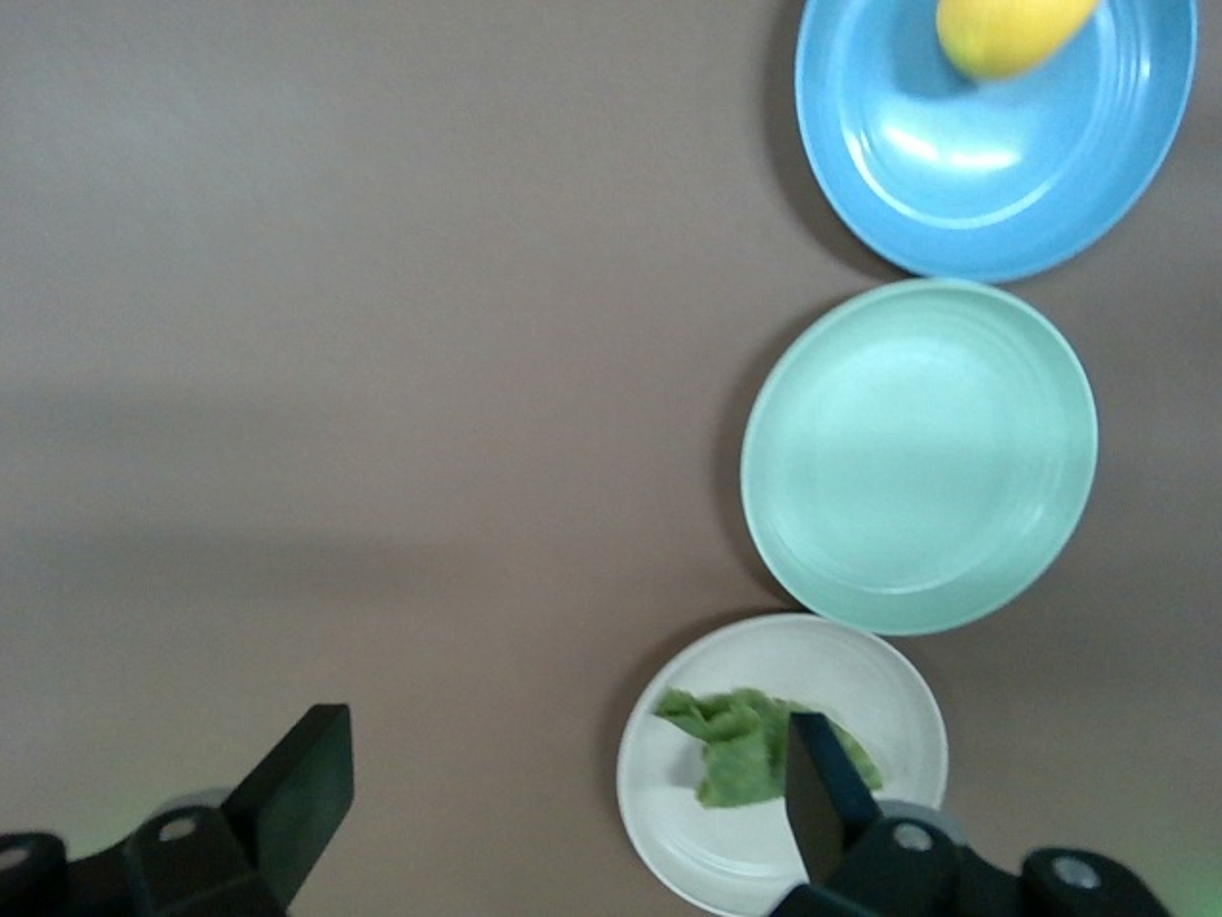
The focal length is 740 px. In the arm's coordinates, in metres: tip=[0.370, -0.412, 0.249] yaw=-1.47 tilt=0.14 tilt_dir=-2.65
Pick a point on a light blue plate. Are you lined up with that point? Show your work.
Light blue plate: pixel (961, 176)
Where the gripper would land: (573, 479)
Gap right in the picture ≈ 0.208 m
Gap up in the picture ≈ 0.158 m
Picture right, in the arm's axes = (cos(yaw), sin(yaw)) = (cos(-1.47), sin(-1.47)) = (0.101, -0.995)
Picture up, in the arm's axes = (-sin(yaw), cos(yaw)) = (0.995, 0.101)
Move = gap right × picture right + gap up × picture up = 0.208 × (0.101, -0.995) + 0.158 × (0.995, 0.101) = (0.178, -0.191) m
Target = tip + move = (0.370, -0.412) + (0.178, -0.191) = (0.548, -0.603) m
Length of the move = √(0.178² + (-0.191)²) = 0.261 m
Lined up (within 0.02 m)? 0.261 ≥ 0.02, so no
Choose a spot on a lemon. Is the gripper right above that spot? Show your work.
Lemon: pixel (995, 39)
Where the gripper would land: (573, 479)
Gap right in the picture ≈ 0.198 m
Gap up in the picture ≈ 0.210 m
Picture right, in the arm's axes = (cos(yaw), sin(yaw)) = (cos(-1.47), sin(-1.47)) = (0.101, -0.995)
Picture up, in the arm's axes = (-sin(yaw), cos(yaw)) = (0.995, 0.101)
Move = gap right × picture right + gap up × picture up = 0.198 × (0.101, -0.995) + 0.210 × (0.995, 0.101) = (0.229, -0.176) m
Target = tip + move = (0.370, -0.412) + (0.229, -0.176) = (0.599, -0.588) m
Length of the move = √(0.229² + (-0.176)²) = 0.289 m
Lined up (within 0.02 m)? 0.289 ≥ 0.02, so no
